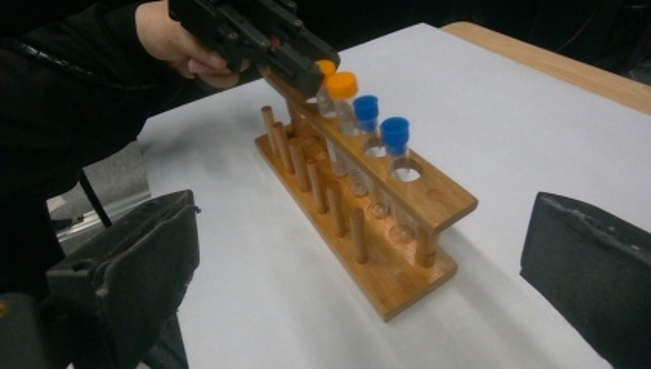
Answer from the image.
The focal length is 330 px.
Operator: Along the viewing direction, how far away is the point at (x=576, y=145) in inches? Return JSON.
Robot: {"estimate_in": 13.2}
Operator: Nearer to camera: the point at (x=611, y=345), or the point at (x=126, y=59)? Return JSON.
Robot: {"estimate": "point at (x=611, y=345)"}
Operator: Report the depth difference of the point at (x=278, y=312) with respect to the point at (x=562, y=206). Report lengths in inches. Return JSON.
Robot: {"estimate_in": 6.9}
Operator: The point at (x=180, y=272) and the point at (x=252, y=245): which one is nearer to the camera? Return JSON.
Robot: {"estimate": "point at (x=180, y=272)"}
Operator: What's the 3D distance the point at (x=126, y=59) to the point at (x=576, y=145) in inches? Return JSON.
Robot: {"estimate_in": 17.4}
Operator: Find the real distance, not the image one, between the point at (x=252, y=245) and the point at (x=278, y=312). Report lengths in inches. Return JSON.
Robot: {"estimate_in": 2.7}
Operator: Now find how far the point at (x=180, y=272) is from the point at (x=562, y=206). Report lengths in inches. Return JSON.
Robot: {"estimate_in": 3.5}
